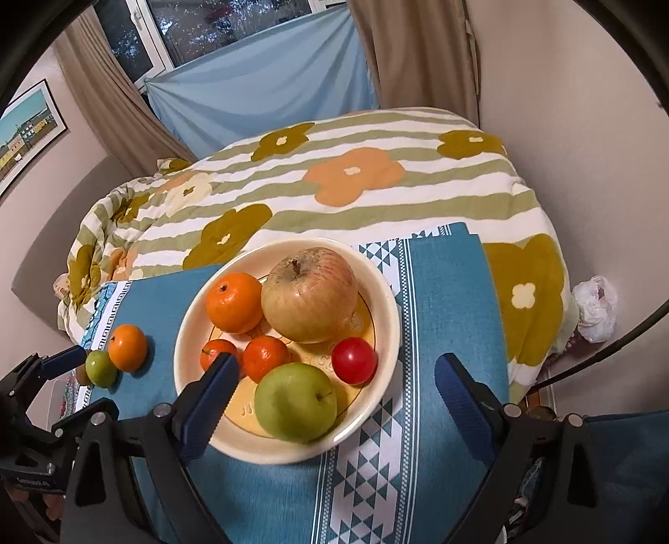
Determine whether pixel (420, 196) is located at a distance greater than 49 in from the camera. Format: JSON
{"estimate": false}
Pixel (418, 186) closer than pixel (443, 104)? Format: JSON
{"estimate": true}
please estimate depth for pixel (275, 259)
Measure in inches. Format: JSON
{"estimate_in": 10.0}
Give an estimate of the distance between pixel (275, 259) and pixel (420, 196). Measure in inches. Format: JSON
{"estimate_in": 17.3}
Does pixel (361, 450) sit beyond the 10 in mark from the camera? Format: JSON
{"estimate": false}
